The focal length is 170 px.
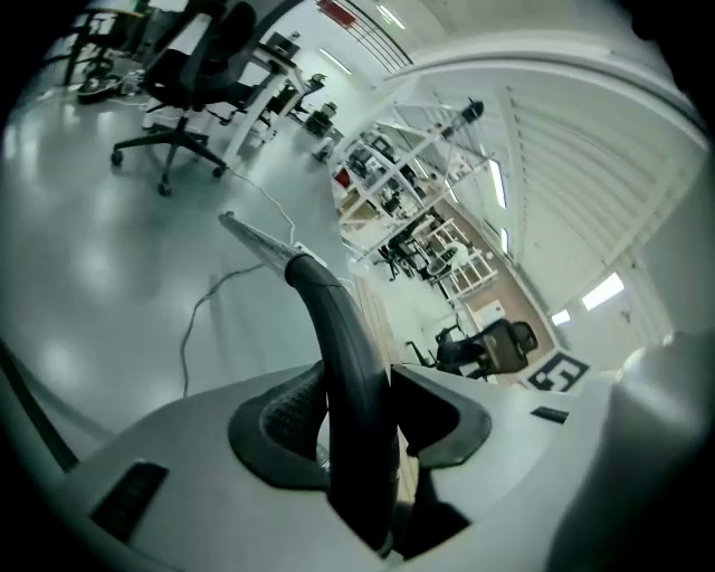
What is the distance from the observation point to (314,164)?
89.16 inches

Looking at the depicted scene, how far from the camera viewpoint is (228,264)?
60.2 cm

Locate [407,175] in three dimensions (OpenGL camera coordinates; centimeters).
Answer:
(49.7, 106.2, -148.2)

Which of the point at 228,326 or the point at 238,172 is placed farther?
the point at 238,172

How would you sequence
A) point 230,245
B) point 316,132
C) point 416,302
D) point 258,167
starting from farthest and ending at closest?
point 316,132, point 416,302, point 258,167, point 230,245

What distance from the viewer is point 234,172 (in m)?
0.888

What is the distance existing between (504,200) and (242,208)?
416.7cm

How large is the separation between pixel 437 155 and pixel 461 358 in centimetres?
184.1

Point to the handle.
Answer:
(342, 334)

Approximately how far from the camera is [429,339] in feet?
8.019

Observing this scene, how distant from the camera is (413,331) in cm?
217.8

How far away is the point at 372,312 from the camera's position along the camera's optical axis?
56.10 inches

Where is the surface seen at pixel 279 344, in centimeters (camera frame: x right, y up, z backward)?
(-29.7, -23.9, -59.7)

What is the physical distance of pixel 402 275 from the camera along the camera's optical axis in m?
3.174

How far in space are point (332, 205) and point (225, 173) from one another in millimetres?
1143

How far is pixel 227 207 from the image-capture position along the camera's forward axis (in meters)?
0.726

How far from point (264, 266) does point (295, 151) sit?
2353 millimetres

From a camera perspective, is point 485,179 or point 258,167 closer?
point 258,167
